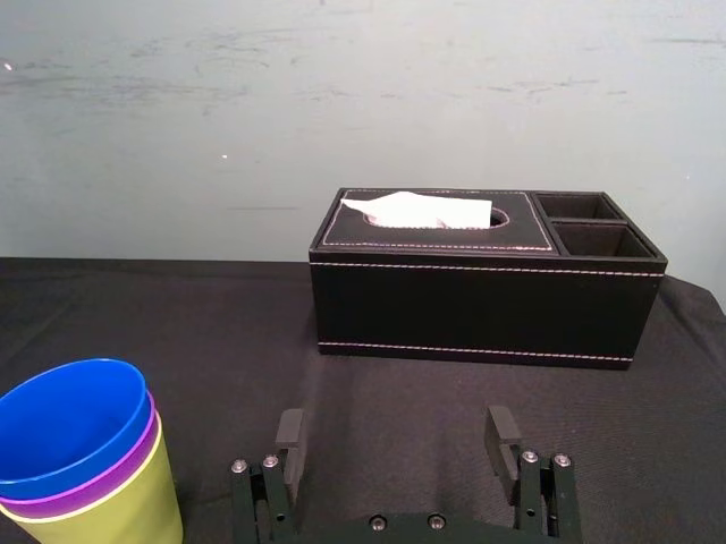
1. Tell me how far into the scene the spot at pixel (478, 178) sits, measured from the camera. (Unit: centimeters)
68.3cm.
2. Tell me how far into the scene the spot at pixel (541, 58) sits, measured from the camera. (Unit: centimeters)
58.6cm.
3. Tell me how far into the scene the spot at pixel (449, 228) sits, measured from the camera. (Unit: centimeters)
33.7cm.
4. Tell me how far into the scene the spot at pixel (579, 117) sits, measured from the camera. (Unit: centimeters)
61.9cm.
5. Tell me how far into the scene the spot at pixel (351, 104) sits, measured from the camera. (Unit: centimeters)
64.8cm.
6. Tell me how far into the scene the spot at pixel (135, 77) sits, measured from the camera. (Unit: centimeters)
66.3cm.
